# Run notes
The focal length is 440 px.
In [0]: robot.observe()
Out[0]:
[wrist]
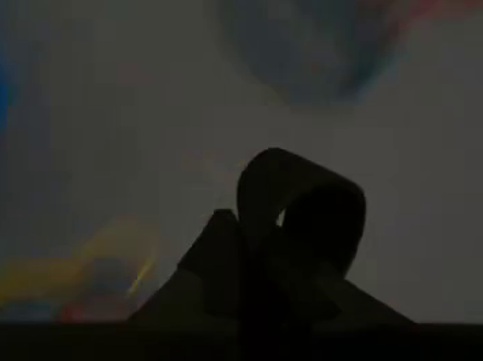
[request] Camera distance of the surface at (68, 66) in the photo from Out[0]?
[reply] 0.203m.
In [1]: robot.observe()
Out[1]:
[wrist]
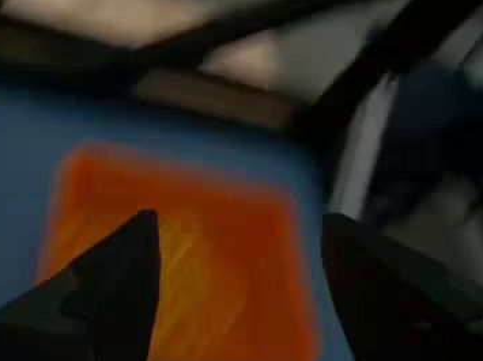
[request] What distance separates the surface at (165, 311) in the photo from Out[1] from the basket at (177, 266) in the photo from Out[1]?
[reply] 0.031m.
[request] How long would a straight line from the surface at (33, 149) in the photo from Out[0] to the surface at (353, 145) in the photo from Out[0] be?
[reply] 0.173m.
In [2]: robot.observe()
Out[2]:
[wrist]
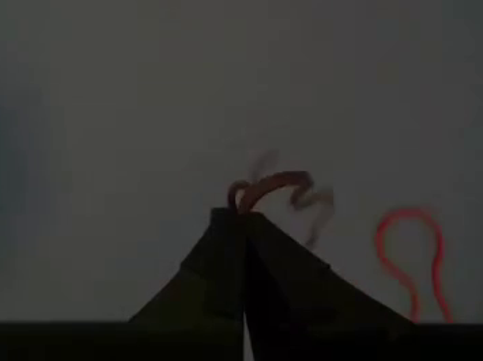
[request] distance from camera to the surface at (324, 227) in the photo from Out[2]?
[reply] 0.301m.
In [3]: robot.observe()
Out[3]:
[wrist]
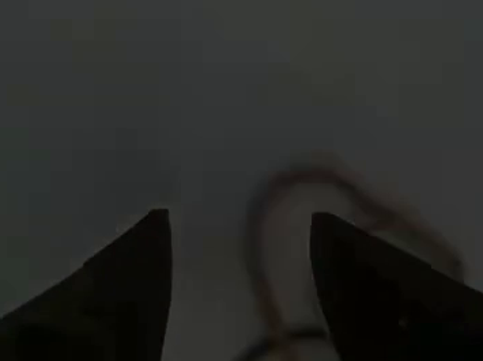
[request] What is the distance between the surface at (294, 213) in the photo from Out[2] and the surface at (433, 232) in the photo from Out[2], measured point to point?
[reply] 0.089m.
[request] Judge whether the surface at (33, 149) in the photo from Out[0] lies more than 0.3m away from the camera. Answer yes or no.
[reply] No.
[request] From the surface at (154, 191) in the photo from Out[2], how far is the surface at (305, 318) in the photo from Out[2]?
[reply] 0.254m.
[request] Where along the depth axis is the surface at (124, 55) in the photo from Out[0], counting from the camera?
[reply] 0.211m.
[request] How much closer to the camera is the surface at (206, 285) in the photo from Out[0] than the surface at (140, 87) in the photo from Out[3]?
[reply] 0.049m.
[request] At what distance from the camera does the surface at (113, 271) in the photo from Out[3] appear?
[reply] 0.073m.
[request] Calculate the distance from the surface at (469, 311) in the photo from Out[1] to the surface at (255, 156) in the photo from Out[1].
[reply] 0.349m.
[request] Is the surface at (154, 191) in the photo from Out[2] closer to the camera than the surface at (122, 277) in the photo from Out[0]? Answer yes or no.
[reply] No.
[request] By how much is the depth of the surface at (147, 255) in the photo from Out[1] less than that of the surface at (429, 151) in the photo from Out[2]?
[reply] 0.202m.
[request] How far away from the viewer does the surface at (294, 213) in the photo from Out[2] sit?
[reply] 0.301m.
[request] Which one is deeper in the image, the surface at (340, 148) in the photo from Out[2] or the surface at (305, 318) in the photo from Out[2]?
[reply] The surface at (340, 148) in the photo from Out[2].
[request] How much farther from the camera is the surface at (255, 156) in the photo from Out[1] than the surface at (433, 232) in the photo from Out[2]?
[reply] 0.115m.
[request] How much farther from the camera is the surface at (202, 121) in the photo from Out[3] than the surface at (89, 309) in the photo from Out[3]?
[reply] 0.064m.
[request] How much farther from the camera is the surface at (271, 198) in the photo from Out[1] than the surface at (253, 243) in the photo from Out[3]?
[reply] 0.165m.
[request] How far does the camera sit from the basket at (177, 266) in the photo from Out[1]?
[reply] 0.282m.
